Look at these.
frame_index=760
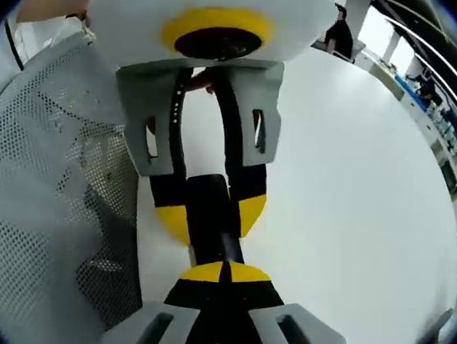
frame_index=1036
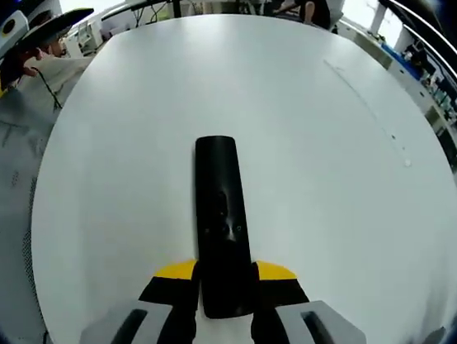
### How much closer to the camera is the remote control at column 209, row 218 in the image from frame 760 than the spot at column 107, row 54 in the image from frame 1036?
0.160 m

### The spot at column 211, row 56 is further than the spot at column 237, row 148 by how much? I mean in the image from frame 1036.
0.091 m

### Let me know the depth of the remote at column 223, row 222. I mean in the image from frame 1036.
0.115 m

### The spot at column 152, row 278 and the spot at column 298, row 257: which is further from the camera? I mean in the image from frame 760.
the spot at column 298, row 257

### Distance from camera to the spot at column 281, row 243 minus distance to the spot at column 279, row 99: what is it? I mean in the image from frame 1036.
-0.081 m

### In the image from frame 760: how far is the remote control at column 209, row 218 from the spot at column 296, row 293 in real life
0.110 m

